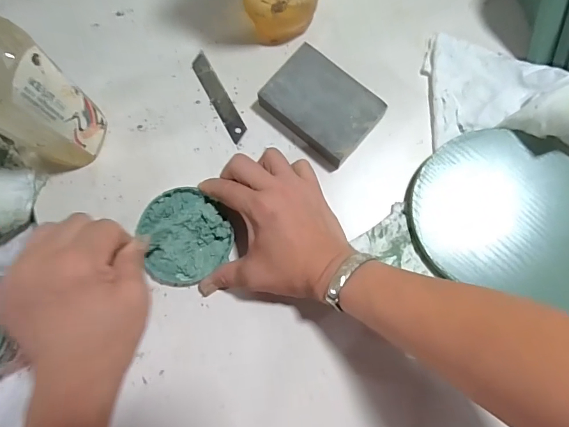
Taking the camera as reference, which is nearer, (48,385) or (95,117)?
(48,385)

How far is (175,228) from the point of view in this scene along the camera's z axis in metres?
0.341

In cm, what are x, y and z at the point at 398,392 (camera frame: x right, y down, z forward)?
(9.4, 14.8, 32.3)

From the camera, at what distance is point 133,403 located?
31.7cm

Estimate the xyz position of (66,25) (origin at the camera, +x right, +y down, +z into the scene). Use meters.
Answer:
(-0.218, -0.188, 0.390)

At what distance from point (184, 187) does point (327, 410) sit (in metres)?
0.227

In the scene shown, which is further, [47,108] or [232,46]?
[232,46]

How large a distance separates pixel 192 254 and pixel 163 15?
24.7 cm

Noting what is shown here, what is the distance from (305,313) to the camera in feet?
1.106

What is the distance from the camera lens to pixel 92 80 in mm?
372

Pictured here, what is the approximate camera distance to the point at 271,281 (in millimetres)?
300

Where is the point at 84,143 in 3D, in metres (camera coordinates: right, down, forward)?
(-0.172, -0.060, 0.336)

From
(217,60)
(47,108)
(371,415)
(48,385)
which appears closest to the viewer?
(48,385)

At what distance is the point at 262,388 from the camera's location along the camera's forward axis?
0.324m

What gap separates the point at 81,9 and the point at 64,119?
0.174 m

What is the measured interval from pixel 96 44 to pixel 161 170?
5.85 inches

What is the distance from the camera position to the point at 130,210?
354 mm

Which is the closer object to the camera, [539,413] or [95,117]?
[539,413]

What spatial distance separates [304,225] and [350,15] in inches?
9.14

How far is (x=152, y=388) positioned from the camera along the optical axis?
321 mm

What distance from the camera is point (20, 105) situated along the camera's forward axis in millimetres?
259

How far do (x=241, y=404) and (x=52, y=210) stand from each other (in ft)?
0.778

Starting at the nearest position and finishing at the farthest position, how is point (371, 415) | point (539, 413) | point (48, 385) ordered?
1. point (539, 413)
2. point (48, 385)
3. point (371, 415)
